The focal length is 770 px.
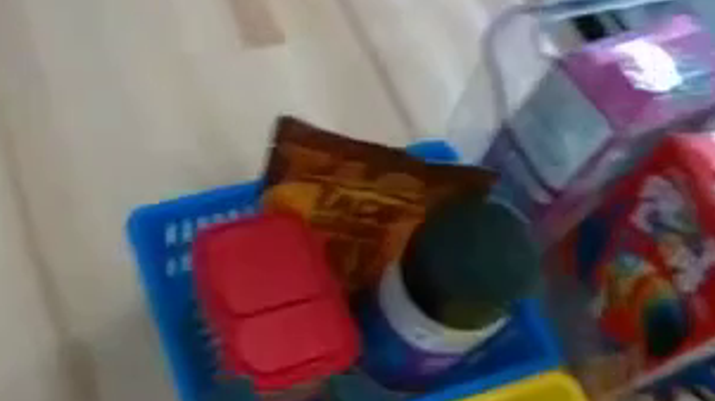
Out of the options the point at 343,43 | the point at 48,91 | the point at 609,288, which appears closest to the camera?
the point at 609,288

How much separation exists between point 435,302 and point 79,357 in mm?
163

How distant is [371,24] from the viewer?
47.8 centimetres

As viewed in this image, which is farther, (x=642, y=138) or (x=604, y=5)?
(x=604, y=5)

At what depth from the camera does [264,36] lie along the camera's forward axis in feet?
1.487

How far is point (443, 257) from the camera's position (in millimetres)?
267

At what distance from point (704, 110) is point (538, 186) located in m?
0.064

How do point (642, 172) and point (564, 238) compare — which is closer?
point (642, 172)

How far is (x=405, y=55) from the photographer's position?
1.546 feet

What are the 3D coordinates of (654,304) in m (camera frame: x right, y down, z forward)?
(0.116, 0.043, 0.327)

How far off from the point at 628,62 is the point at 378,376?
15.2 cm

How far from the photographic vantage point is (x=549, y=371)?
318 mm

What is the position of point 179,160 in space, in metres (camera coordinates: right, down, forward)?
(-0.092, -0.021, 0.395)

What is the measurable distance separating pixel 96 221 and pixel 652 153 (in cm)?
24.2

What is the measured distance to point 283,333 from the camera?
0.267m

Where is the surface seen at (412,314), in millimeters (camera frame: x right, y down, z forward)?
(19, 41, 282)

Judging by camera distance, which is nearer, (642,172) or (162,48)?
(642,172)

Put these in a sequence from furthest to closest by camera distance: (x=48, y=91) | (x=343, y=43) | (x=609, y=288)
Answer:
(x=343, y=43)
(x=48, y=91)
(x=609, y=288)

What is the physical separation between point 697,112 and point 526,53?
70 mm

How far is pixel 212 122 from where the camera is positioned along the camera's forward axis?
1.352 ft

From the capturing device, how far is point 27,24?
1.366 feet

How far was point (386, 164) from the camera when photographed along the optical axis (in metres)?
0.279

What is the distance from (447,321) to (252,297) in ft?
0.224
